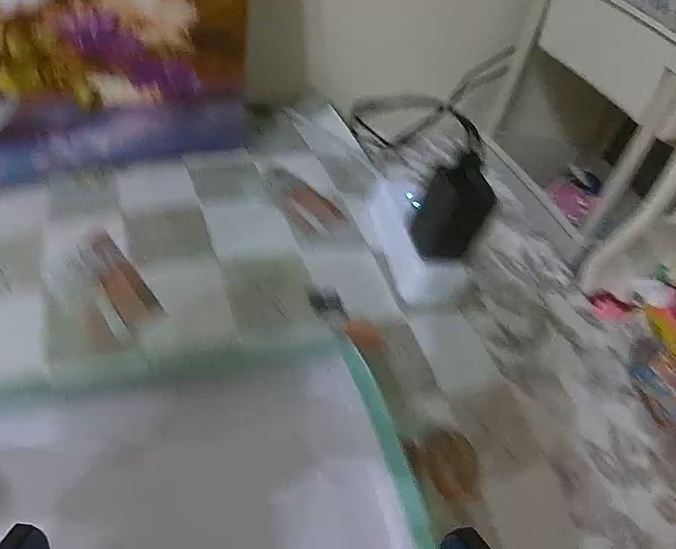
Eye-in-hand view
### Range to the spot at pixel <122, 467> (inches)? Roughly is fine. Say it as you would aloud.
Eight inches.

### Range to the spot at pixel <124, 210> (inches)? Roughly is fine. Say it as you would aloud.
Fourteen inches.

### Range to the spot at pixel <248, 170> (inches)? Roughly is fine. Say it as you would aloud.
Sixteen inches.

### Range to the spot at pixel <103, 224> (inches)? Roughly is fine. Say it as you would aloud.
Thirteen inches.

### Range to the spot at pixel <361, 490> (inches)? Roughly is fine. Say it as you would aloud.
Nine inches.

### Range to the spot at pixel <363, 257> (inches)? Roughly is fine. Say it as you would aloud.
Fifteen inches.

### Estimate the true distance between the spot at pixel <103, 224> and the spot at pixel <363, 257>. (in inches) Roughly is fine. Say it as you would aloud.
Eight inches.

### Let me know the depth of the spot at pixel <459, 404>. (in inches) Roughly is fine. Say it as you would aloud.
Twelve inches.

